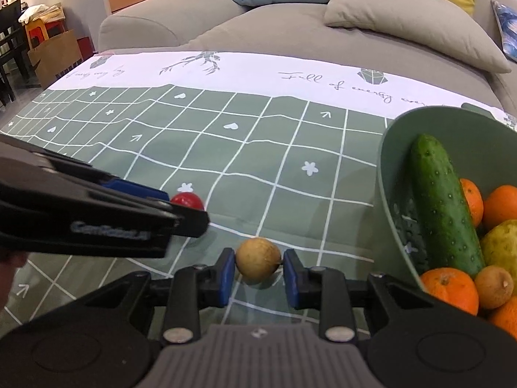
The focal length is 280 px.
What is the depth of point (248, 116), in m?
0.300
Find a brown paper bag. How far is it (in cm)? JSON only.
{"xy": [58, 56], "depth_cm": 127.6}
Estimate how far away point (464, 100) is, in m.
0.344
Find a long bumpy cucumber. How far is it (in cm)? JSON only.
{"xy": [448, 233], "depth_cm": 13.5}
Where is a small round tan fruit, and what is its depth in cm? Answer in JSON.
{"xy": [258, 257], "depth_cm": 14.0}
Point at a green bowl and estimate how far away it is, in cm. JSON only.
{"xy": [487, 154], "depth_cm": 17.0}
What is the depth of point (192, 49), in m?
0.518
